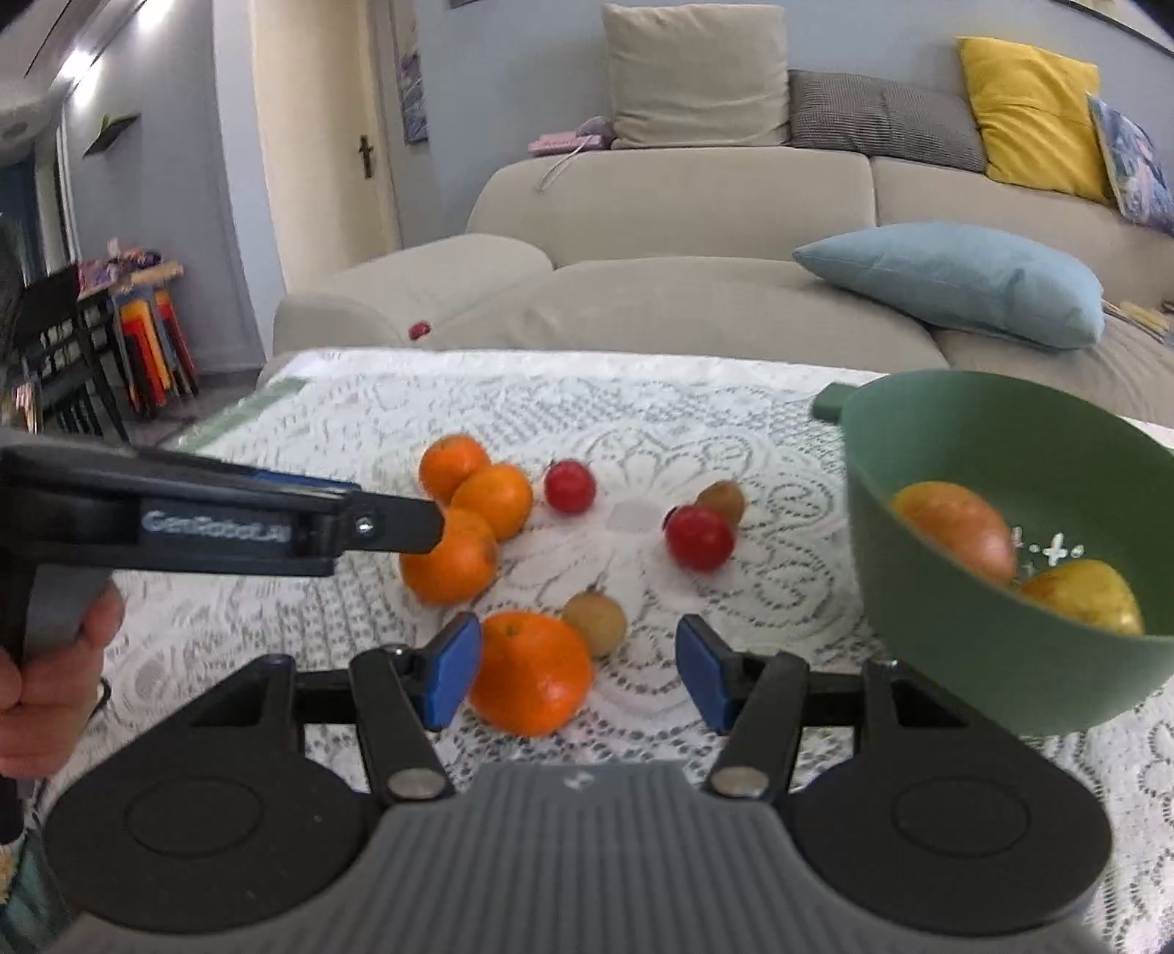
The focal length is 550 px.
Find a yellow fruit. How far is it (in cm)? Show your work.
Location: (593, 614)
Opposite edges: (576, 595), (617, 645)
Span in the image = sqrt((617 - 576)**2 + (645 - 595)**2) = 65 px
True span ~ 2.6 cm
Depth = focal length * true span / span in the image = 550 * 2.6 / 65 = 22.0 cm
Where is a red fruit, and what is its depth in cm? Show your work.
Location: (698, 538)
Opposite edges: (672, 511), (723, 563)
Span in the image = sqrt((723 - 672)**2 + (563 - 511)**2) = 73 px
True span ~ 3.4 cm
Depth = focal length * true span / span in the image = 550 * 3.4 / 73 = 25.6 cm
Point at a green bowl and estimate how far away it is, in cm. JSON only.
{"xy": [968, 419], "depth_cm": 23.8}
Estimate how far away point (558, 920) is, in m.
0.035
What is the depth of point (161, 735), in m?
0.054
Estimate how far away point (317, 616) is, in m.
0.252
